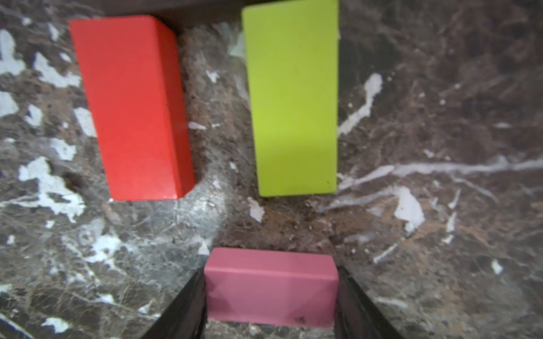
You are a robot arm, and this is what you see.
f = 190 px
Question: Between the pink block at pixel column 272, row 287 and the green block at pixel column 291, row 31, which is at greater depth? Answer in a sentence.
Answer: Of the two, the pink block at pixel column 272, row 287 and the green block at pixel column 291, row 31, the farther is the pink block.

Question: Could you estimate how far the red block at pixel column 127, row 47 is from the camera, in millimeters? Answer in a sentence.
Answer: The range from the camera to the red block at pixel column 127, row 47 is 64 mm.

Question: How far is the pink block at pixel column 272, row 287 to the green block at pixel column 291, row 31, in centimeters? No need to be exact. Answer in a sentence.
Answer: The real-world distance between the pink block at pixel column 272, row 287 and the green block at pixel column 291, row 31 is approximately 9 cm.

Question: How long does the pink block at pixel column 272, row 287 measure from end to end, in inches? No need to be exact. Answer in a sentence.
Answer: Lengthwise, the pink block at pixel column 272, row 287 comes in at around 2 in.

